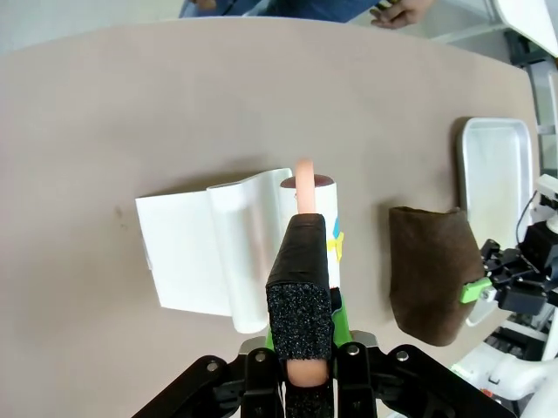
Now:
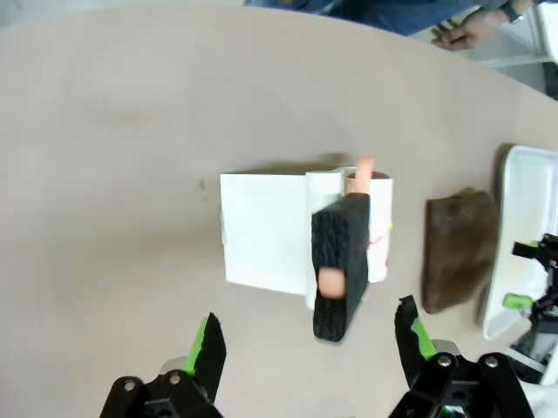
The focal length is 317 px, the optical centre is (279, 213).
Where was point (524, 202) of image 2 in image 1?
[491, 177]
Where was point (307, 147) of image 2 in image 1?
[226, 155]
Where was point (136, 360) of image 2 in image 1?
[91, 393]
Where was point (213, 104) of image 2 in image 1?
[118, 127]
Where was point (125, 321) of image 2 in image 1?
[72, 357]
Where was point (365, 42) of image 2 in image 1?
[282, 31]
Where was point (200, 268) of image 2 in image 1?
[133, 297]
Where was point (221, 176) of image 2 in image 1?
[137, 200]
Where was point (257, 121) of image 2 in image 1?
[167, 136]
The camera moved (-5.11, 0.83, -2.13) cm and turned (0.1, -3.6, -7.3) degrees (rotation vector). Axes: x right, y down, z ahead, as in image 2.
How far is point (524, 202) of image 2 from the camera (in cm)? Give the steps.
Same point in image 1: (491, 177)
Lens distortion: too large to triangulate
Depth by eye ≈ 49.4 cm
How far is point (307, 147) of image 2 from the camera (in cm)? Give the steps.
Same point in image 1: (226, 155)
Lens distortion: small
Without the rotation = (226, 155) rotated by (-0.1, 3.6, 7.3) degrees = (254, 151)
Parallax in x = 254 − 307 = -53 px
Pixels from centre = 254 − 279 = -25 px
Depth = (focal length × move right − pixels from centre × move ahead) ÷ parallax = (317 × (-5.11) − (-25) × (-2.13)) ÷ (-53) = (-1619.87 − 53.25) ÷ (-53) = -1673.12 ÷ (-53) = 31.6 cm
